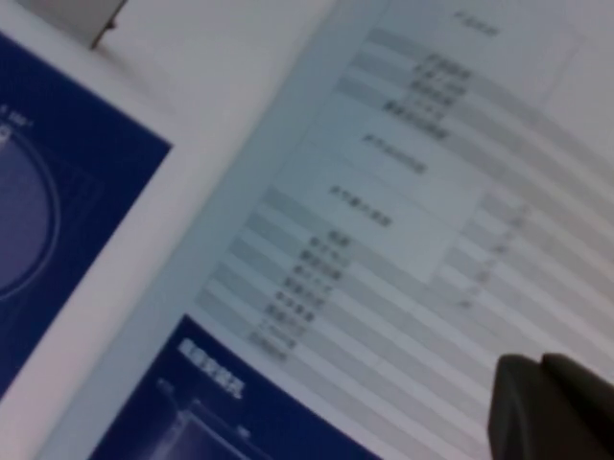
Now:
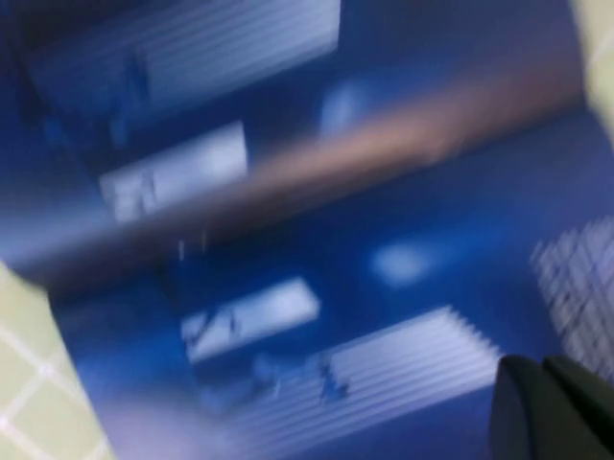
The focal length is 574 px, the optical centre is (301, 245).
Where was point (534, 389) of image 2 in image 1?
on the gripper
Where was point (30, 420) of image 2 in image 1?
out of view
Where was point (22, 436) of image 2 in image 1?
out of view
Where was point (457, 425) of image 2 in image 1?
out of view
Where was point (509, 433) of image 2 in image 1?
on the gripper
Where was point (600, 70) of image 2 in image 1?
out of view
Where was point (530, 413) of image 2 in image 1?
on the gripper
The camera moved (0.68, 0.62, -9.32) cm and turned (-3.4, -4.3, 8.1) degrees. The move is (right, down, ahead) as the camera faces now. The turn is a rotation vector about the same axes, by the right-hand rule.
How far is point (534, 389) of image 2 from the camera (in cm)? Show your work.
Match in image 1: it moves with the camera, so can't triangulate
Depth by eye ≈ 9.3 cm
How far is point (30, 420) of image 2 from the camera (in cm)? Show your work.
Match in image 1: out of view, so can't triangulate
Depth by eye ≈ 29.1 cm
